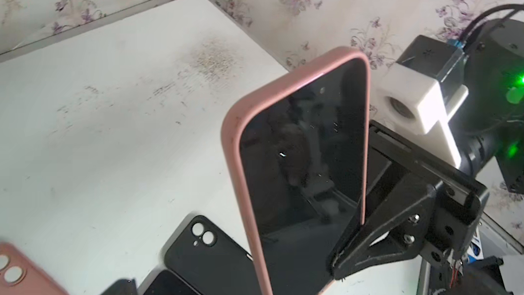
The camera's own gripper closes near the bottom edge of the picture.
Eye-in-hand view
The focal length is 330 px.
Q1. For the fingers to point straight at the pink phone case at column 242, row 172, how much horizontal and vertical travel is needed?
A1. 2.3 cm left; 1.2 cm up

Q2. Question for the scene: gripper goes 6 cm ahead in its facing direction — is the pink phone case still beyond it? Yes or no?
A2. No

